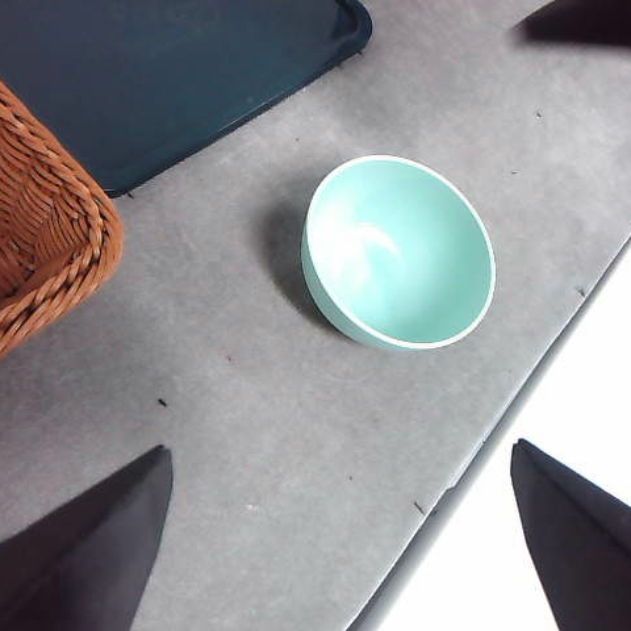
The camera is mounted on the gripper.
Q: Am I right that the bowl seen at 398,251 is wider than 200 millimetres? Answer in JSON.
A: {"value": false}
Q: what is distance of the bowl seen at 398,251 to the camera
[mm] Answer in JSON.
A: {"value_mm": 400}
